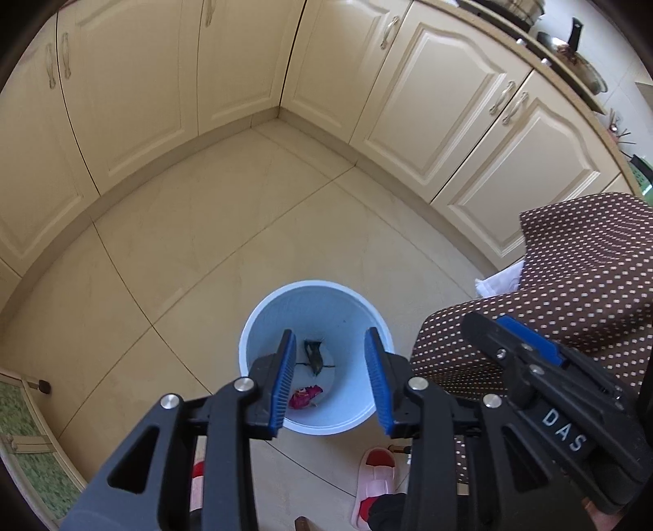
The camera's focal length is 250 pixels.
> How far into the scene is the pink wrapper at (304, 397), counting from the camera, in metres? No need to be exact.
0.53 metres from the camera.
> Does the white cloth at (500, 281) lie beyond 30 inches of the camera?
nope
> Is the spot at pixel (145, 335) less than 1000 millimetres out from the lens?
yep
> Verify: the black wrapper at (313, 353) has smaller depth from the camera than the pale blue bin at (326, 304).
nope
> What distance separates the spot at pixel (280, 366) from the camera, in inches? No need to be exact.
The spot at pixel (280, 366) sits about 4 inches away.
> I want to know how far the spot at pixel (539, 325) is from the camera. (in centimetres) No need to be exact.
Depth: 20 centimetres.
